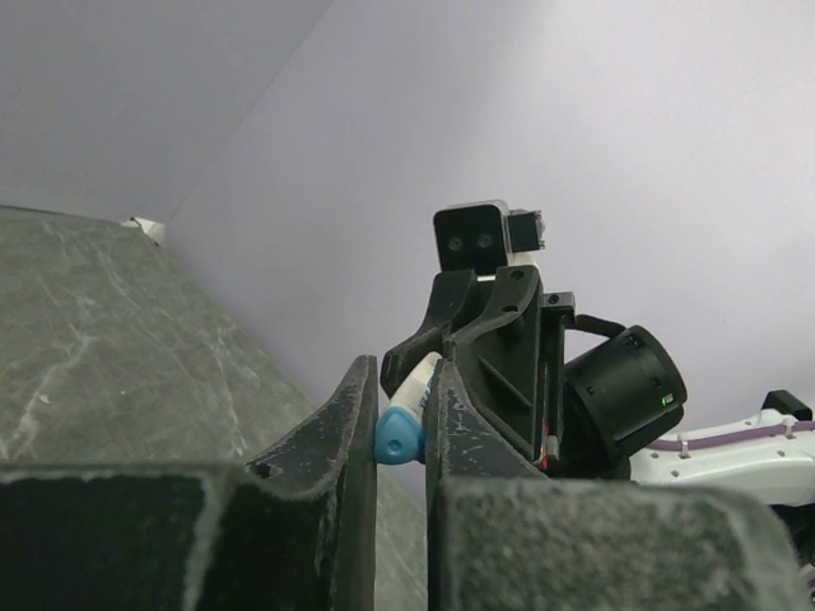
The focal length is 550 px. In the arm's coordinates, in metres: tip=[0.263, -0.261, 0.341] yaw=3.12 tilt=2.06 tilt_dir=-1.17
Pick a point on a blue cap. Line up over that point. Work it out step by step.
Blue cap: pixel (400, 435)
Where the gripper would land: below the picture
Gap right in the picture ≈ 0.003 m
Gap up in the picture ≈ -0.027 m, ignoring height (the point only appears above the landing spot because of the viewpoint)
Picture right, in the arm's axes = (cos(yaw), sin(yaw)) = (cos(3.12), sin(3.12)) = (-1.000, 0.022)
Picture up, in the arm's axes = (-sin(yaw), cos(yaw)) = (-0.022, -1.000)
Move = gap right × picture right + gap up × picture up = 0.003 × (-1.000, 0.022) + (-0.027) × (-0.022, -1.000) = (-0.002, 0.027) m
Target = tip + move = (0.263, -0.261) + (-0.002, 0.027) = (0.261, -0.234) m
Distance to move = √((-0.002)² + 0.027²) = 0.027 m
Lined up before the move (within 0.02 m)? 0.027 ≥ 0.02, so no
